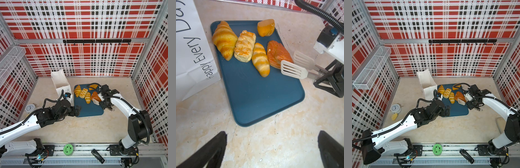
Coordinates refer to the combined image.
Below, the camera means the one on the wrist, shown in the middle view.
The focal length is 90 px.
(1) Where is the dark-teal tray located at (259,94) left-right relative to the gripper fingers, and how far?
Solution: Left: 4.0 cm
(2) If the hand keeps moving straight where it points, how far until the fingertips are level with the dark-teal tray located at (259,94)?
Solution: Approximately 21.2 cm
